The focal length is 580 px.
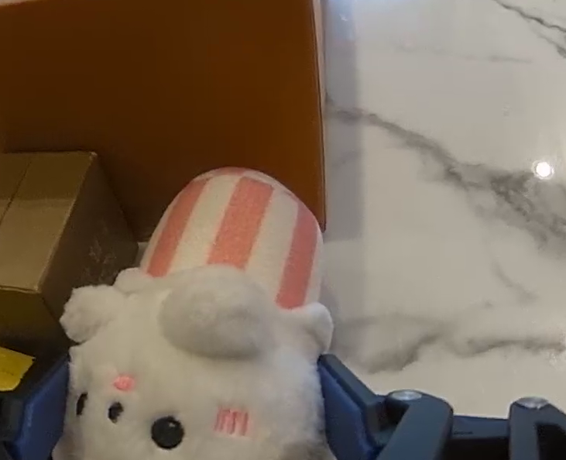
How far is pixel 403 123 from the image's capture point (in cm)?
27.0

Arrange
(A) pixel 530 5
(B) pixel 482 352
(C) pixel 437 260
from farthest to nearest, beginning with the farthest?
1. (A) pixel 530 5
2. (C) pixel 437 260
3. (B) pixel 482 352

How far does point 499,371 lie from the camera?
0.19 m

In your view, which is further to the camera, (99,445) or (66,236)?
(66,236)

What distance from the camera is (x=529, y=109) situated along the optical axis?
27.1cm

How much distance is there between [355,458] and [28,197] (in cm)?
13.8

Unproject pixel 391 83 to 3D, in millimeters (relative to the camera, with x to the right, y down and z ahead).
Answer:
(57, -75, 290)

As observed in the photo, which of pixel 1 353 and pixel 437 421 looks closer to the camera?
pixel 437 421

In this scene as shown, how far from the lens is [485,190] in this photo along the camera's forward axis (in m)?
0.24

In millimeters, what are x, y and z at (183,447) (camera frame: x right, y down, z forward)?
(-18, 41, 103)

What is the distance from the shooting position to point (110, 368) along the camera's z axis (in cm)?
11.1

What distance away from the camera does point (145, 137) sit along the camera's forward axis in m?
0.19

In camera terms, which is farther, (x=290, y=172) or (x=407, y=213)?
(x=407, y=213)

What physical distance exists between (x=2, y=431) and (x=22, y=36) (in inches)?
4.84

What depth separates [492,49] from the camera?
0.30 meters

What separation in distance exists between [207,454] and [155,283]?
0.132 feet

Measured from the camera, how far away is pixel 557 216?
23.0cm

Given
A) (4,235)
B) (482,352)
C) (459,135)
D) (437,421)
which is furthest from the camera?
(459,135)

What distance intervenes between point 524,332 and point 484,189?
69 millimetres

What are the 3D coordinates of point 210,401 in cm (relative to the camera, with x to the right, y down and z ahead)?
(-1.3, 3.3, 10.6)

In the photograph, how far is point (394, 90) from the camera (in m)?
0.29

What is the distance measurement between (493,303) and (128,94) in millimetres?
150

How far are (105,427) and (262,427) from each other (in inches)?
1.22
